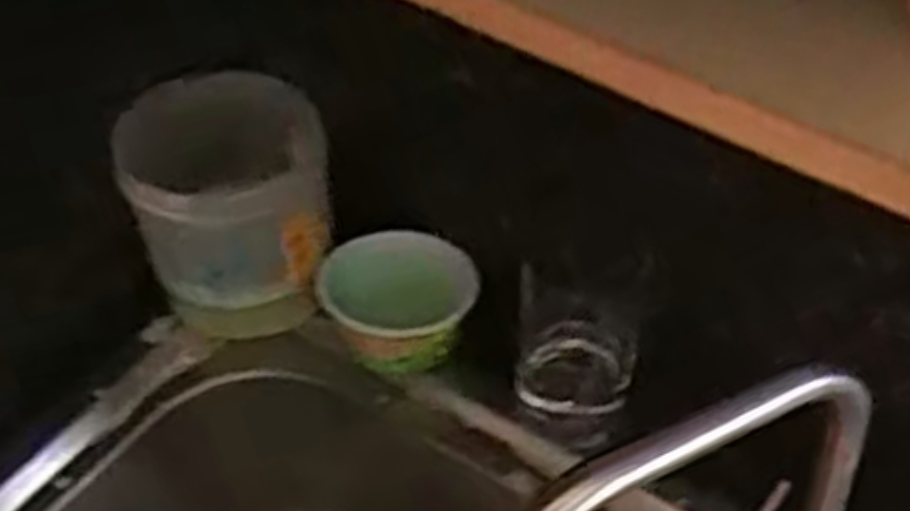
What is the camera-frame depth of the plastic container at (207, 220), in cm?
71.1
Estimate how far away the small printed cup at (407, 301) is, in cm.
73.7
